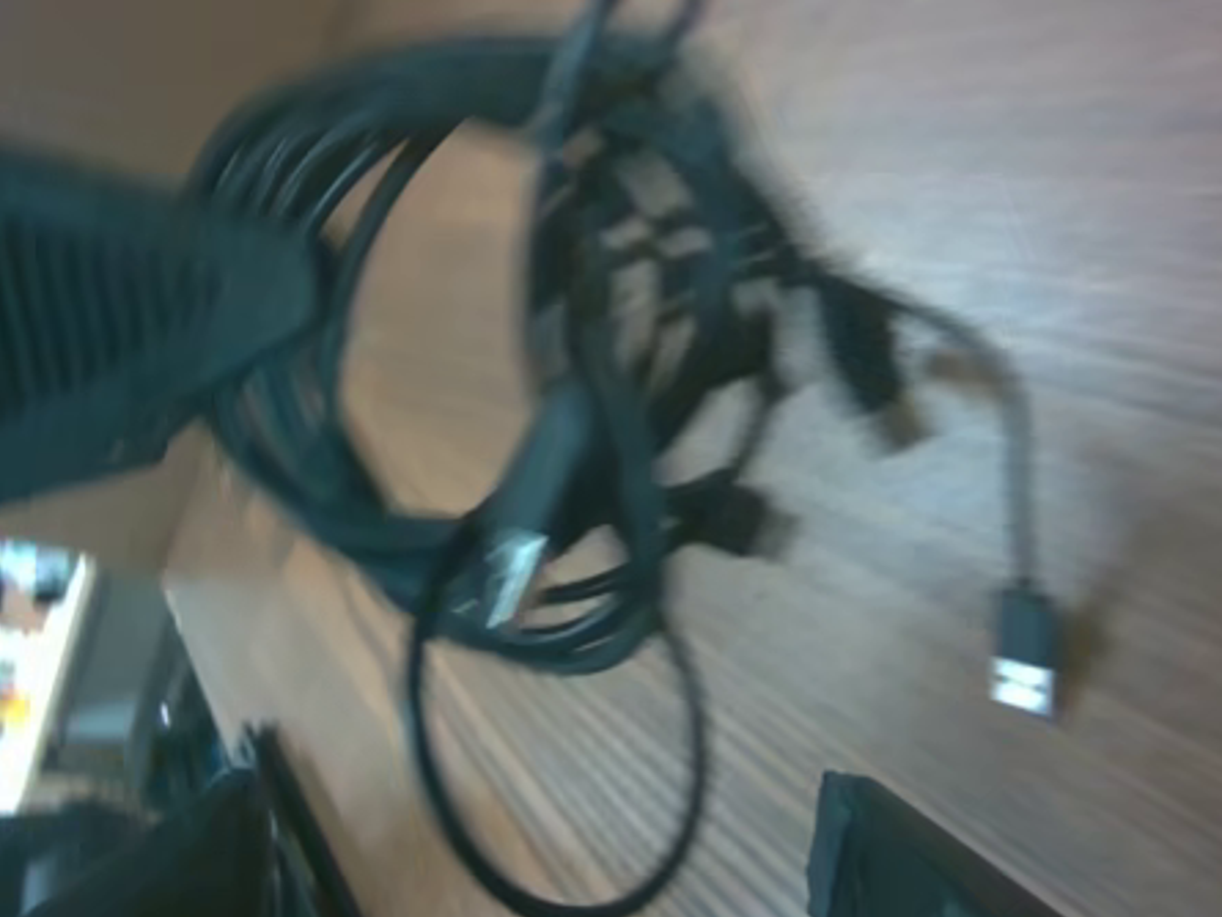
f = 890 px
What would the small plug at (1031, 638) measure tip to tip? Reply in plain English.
30mm end to end.
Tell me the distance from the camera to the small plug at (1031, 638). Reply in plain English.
I'd say 216mm.
